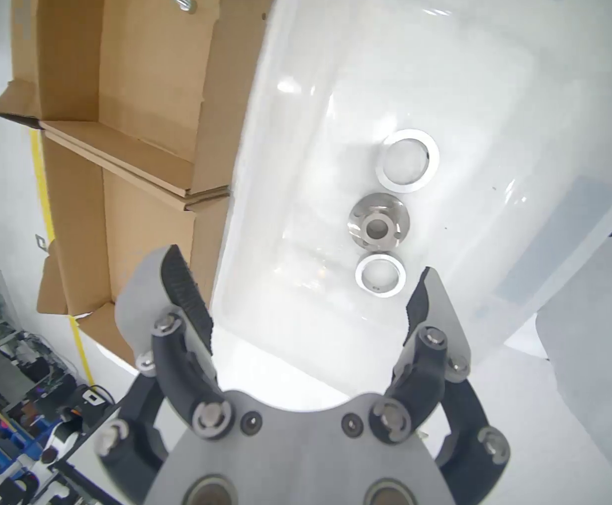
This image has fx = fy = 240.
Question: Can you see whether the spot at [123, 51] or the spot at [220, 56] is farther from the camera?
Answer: The spot at [123, 51]

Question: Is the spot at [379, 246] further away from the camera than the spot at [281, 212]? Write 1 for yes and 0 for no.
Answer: 0

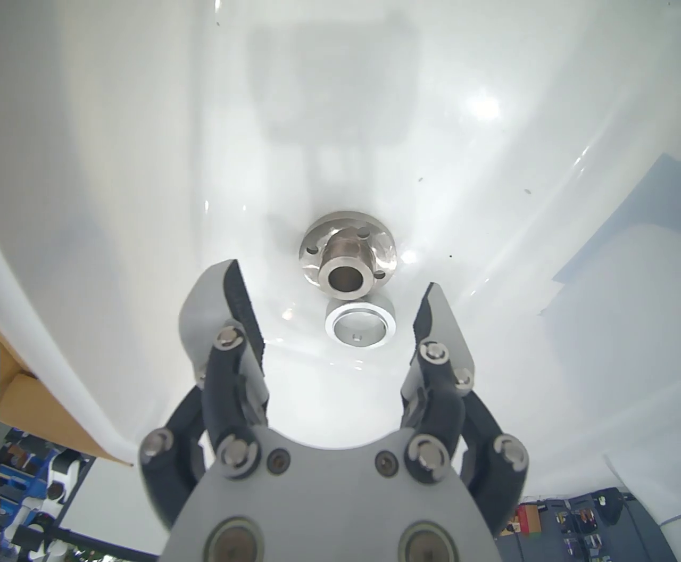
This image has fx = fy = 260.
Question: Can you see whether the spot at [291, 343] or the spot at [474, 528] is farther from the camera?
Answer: The spot at [291, 343]

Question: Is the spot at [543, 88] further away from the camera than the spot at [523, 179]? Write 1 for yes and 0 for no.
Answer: 0

